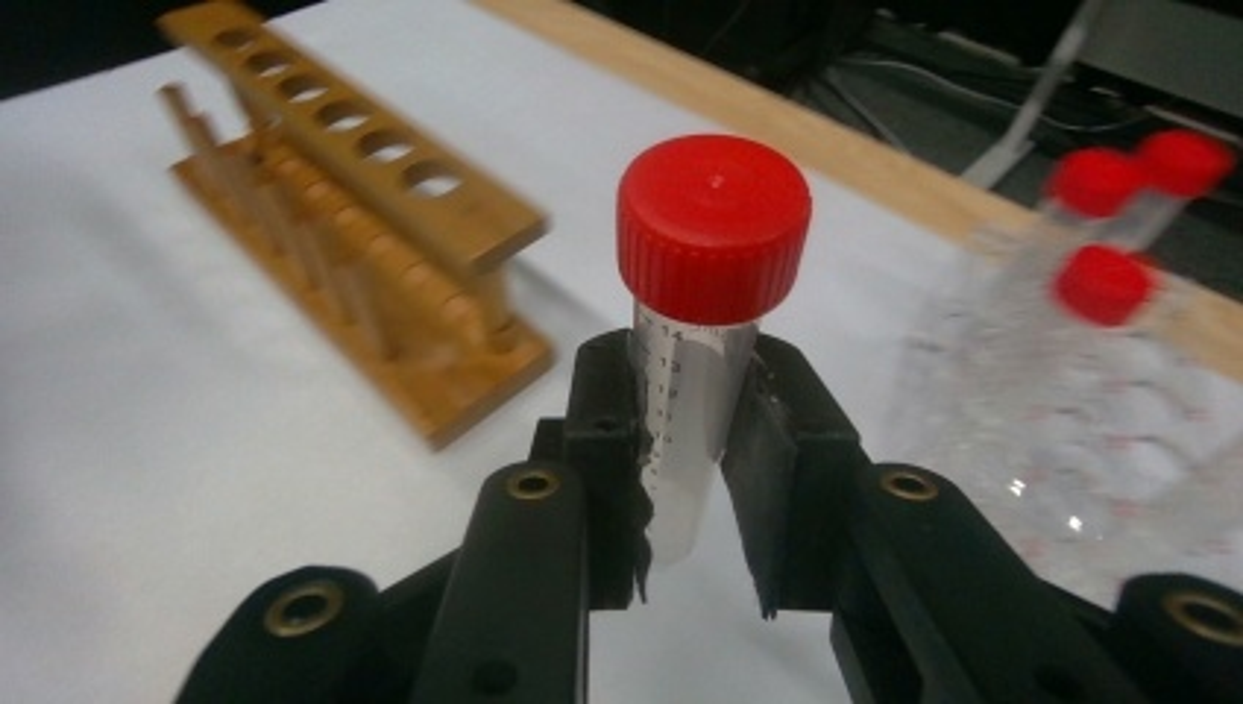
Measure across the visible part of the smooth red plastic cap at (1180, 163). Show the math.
Real span: about 2.1 cm
Edge pixels: (1157, 187), (1207, 137)
Span in the image = sqrt((1207 - 1157)^2 + (187 - 137)^2) = 71 px
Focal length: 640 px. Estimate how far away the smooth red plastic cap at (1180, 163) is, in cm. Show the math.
Distance = focal length * real span / span in the image = 640 * 2.1 / 71 = 18.9 cm
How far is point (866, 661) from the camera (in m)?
0.068
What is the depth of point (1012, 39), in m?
1.801
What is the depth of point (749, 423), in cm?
8.6
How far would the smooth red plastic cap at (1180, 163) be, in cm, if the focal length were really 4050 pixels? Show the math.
Distance = focal length * real span / span in the image = 4050 * 2.1 / 71 = 119.8 cm
